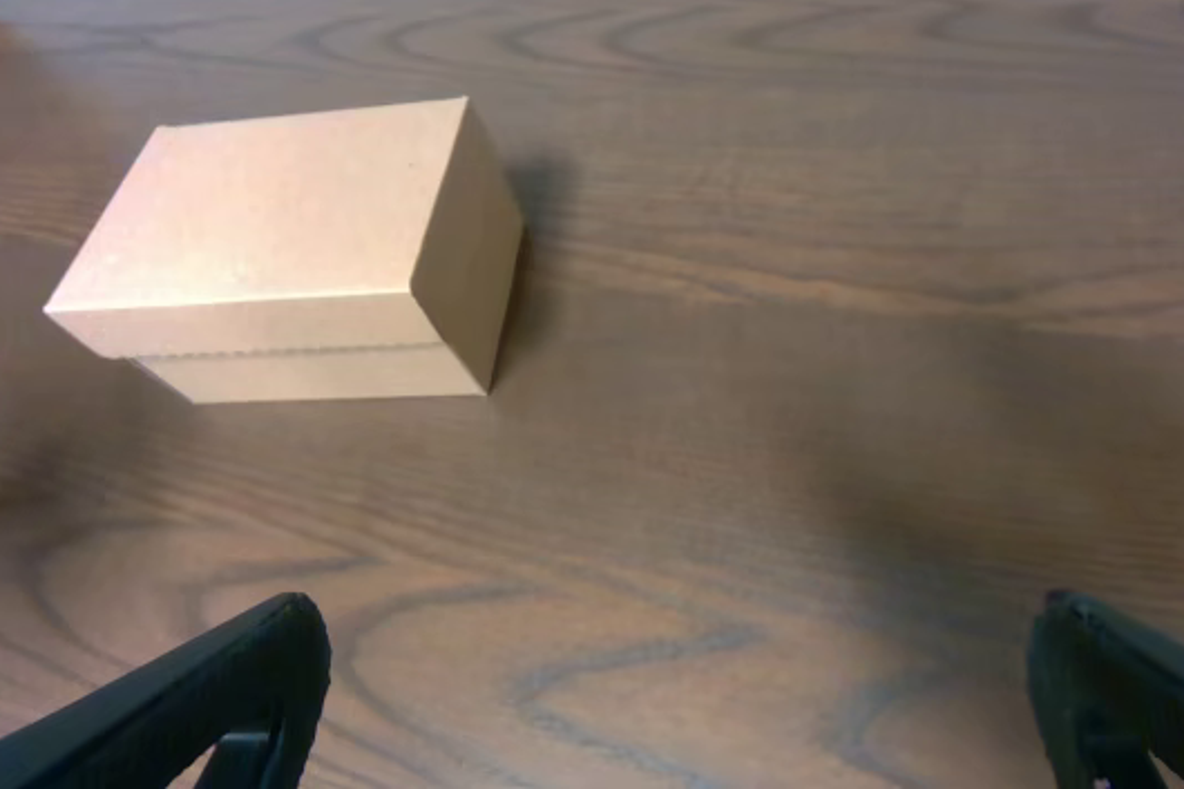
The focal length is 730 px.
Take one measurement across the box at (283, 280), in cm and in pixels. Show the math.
Real span ≈ 15.7 cm
Opposite edges: (279, 117), (287, 399)
Apparent span = √((287 - 279)² + (399 - 117)²) = 282 px
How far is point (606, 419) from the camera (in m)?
0.39
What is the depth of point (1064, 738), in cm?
8.6
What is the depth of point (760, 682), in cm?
31.2
